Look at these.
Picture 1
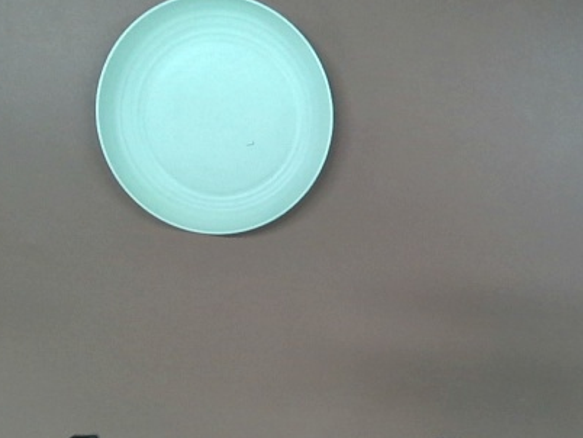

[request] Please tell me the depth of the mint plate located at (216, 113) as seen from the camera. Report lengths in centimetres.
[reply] 56.3 centimeters.
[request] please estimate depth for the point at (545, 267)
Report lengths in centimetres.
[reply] 57.7 centimeters.
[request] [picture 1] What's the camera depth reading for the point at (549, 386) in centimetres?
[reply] 59.2 centimeters.
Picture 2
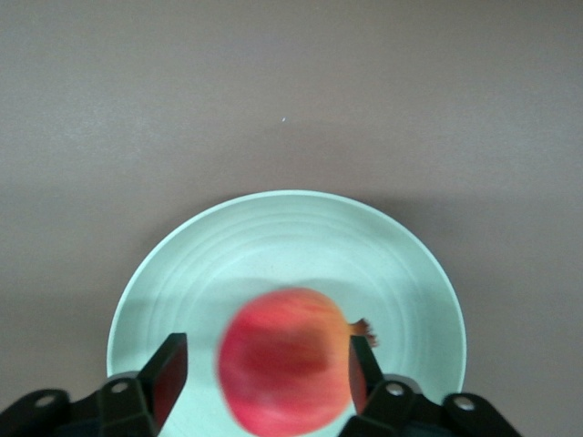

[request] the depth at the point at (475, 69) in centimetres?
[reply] 23.1 centimeters.
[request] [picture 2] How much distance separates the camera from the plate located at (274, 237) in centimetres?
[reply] 23.0 centimeters.
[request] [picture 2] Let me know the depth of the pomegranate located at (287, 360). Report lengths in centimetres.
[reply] 15.6 centimeters.
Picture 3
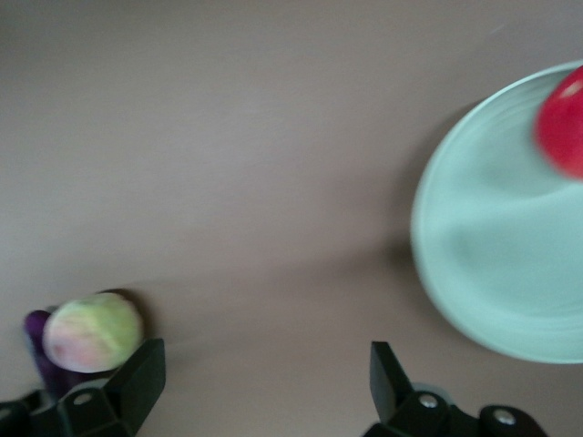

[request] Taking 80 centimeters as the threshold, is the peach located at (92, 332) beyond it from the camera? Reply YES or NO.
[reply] NO.
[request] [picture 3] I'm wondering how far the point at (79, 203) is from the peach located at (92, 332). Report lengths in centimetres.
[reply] 13.2 centimeters.
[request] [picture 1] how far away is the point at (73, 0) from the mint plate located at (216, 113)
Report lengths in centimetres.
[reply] 17.5 centimeters.
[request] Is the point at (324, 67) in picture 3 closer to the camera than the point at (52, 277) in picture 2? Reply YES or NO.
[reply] NO.
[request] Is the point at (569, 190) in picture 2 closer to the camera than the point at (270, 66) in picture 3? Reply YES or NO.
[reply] YES.
